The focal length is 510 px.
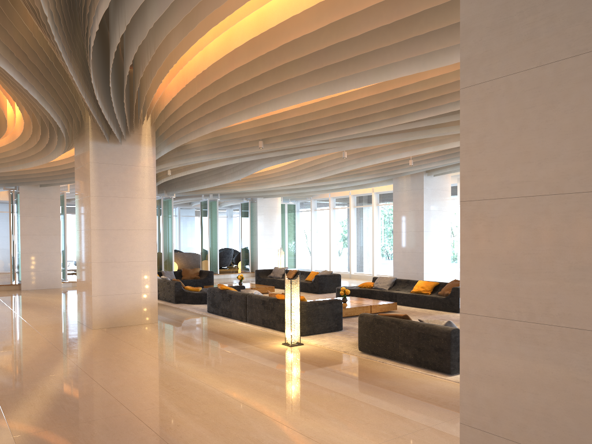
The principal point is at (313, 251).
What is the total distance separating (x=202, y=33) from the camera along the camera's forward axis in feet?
18.6

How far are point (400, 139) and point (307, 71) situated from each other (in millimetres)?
3938

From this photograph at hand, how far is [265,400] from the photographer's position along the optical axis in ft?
17.5

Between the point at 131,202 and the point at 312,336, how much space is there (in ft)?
14.6

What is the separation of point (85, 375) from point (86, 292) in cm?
399

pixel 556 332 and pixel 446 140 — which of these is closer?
pixel 556 332

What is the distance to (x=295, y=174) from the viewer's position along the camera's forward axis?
53.1 ft

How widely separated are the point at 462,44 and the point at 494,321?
152 centimetres

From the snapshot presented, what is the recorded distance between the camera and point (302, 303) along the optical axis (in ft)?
28.6

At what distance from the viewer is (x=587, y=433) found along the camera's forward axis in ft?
7.65

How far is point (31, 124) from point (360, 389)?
28.4 ft

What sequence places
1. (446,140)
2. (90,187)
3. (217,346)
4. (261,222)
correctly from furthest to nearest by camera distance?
(261,222), (446,140), (90,187), (217,346)

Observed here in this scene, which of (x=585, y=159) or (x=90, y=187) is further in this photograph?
(x=90, y=187)

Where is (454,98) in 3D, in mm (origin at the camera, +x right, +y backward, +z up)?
(1971, -7170, 2140)

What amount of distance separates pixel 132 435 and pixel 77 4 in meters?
4.13

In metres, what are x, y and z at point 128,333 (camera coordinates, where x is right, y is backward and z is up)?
(-3.31, -9.16, -1.47)

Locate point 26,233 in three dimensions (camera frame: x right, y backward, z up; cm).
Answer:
(-972, -1738, 62)

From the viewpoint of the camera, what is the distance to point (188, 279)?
57.7ft

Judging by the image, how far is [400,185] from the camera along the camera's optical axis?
15.8 metres

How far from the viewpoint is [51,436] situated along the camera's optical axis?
437cm

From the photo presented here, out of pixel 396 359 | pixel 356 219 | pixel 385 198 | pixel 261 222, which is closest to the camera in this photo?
pixel 396 359

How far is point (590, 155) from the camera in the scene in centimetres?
230

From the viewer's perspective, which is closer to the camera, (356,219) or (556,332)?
(556,332)
